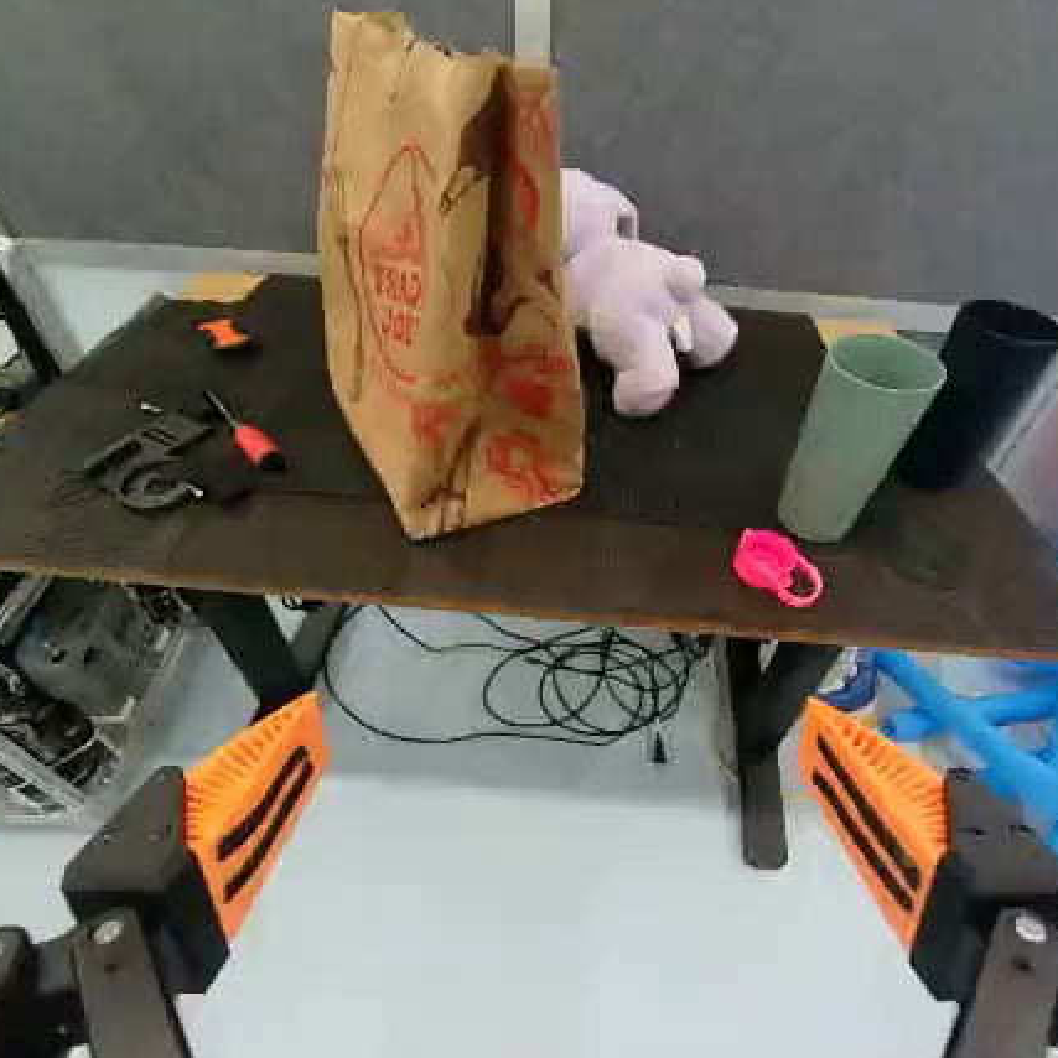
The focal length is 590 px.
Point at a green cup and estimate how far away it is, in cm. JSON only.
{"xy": [856, 444], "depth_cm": 47.5}
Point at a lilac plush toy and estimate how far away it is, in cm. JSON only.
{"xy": [640, 306], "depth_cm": 65.2}
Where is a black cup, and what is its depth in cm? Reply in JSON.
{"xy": [977, 395], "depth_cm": 54.3}
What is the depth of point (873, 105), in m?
0.718
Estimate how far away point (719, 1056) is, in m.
0.814
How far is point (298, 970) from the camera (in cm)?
86.3
